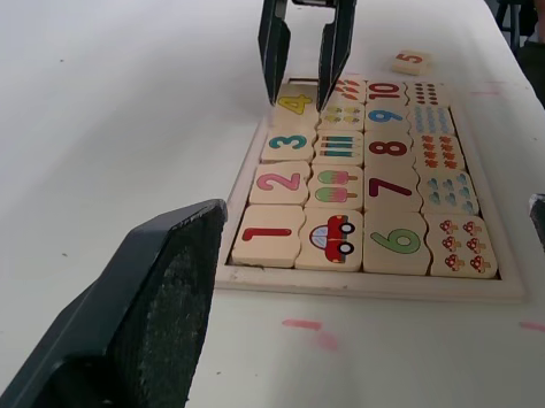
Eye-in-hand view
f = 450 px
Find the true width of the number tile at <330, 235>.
2.7 cm, roughly.
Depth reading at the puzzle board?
It's roughly 22.6 cm from the lens.
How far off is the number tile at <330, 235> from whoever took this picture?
20.0 cm or so.
